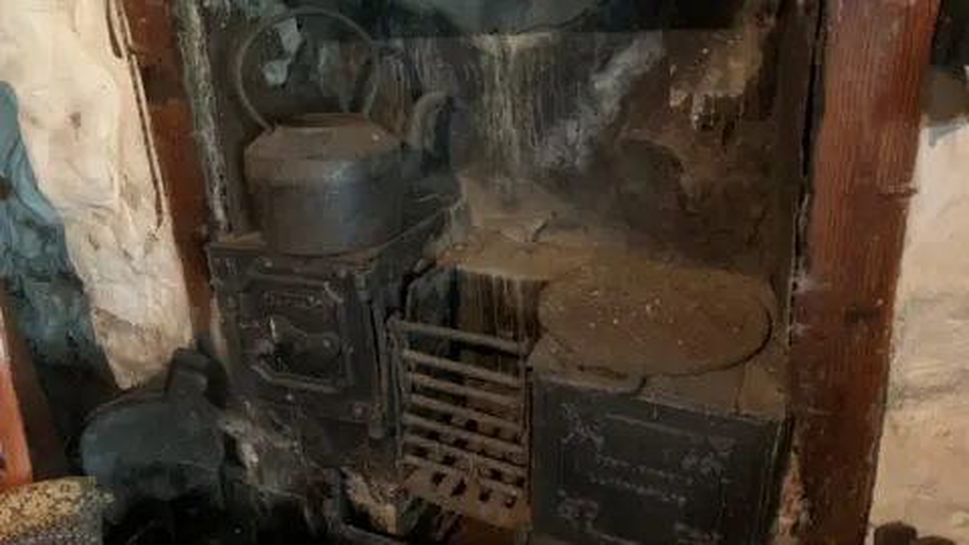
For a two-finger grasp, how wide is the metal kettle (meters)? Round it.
about 0.3 m
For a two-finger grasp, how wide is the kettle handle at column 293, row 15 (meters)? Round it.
about 0.2 m
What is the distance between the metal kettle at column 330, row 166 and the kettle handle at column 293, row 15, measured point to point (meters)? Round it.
about 0.2 m
